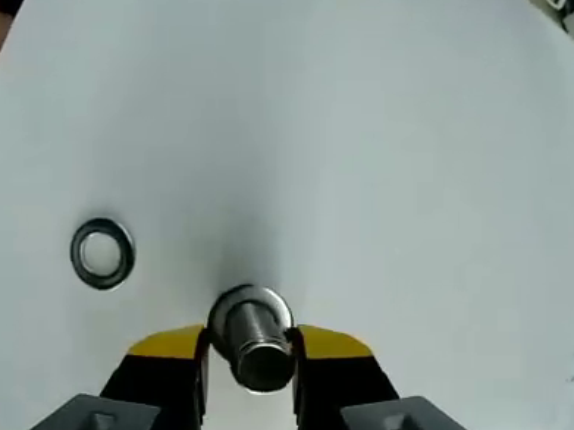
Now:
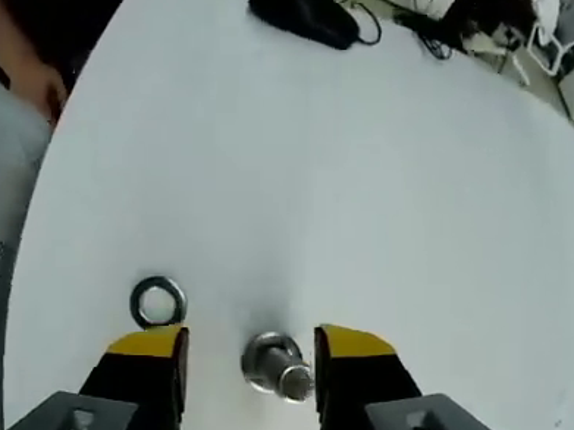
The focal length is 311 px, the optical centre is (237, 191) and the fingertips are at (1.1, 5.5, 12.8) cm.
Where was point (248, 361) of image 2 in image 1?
[216, 328]
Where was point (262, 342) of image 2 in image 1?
[230, 304]
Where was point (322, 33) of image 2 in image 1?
out of view
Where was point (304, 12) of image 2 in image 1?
out of view
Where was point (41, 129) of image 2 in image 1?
out of view
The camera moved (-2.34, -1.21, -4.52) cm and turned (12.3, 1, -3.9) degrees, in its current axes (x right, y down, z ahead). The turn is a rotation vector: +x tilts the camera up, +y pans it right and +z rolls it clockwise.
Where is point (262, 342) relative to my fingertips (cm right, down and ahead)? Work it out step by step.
In image 1: (230, 304)
Lens distortion: noticeable, but triangulation still works here
With the camera's turn undone = (230, 304) rotated by (-12.3, -1, 3.9) degrees = (212, 386)
Disparity in x = 212 − 262 = -50 px
Pixels from centre = 212 − 237 = -25 px
Depth = (focal length × move right − pixels from centre × move ahead) / disparity = (311 × (-2.34) − (-25) × (-4.52)) / (-50) = (-727.74 − 113) / (-50) = -840.74 / (-50) = 16.8 cm
Right of the camera ≈ 1.5 cm
Down from the camera ≈ 8.9 cm
Offset = (right, down, depth) − fingertips = (1.5, 8.9, 16.8) − (1.1, 5.5, 12.8) = (0.4, 3.4, 4.0) cm
Is that point where the fingertips would close? no
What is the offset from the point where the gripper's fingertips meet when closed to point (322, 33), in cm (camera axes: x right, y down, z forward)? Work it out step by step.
In image 1: out of view, so can't triangulate
Estimated depth ≈ 26.0 cm
Right of the camera ≈ 8.0 cm
Down from the camera ≈ -15.1 cm
Offset = (right, down, depth) − fingertips = (8.0, -15.1, 26.0) − (1.1, 5.5, 12.8) = (6.9, -20.6, 13.2) cm
Is that point where the fingertips would close? no
